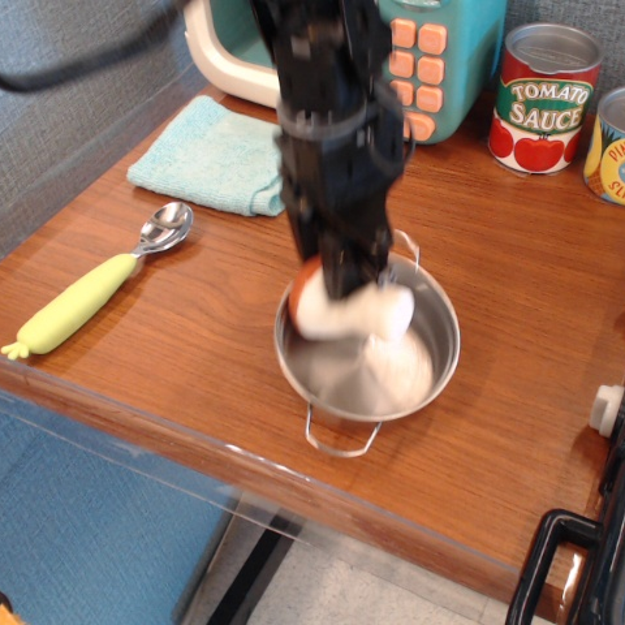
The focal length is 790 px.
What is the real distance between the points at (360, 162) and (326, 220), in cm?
4.3
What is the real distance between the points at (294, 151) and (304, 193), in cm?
2.0
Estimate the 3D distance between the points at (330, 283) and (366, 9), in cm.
14.5
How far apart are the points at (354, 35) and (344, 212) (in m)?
0.089
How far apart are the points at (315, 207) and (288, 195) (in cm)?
1.5
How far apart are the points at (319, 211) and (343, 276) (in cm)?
3.6
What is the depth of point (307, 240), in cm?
42.6
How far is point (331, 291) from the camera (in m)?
0.415
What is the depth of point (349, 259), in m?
0.388
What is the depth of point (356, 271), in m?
0.412
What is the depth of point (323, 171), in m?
0.358
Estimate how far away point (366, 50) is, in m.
0.321
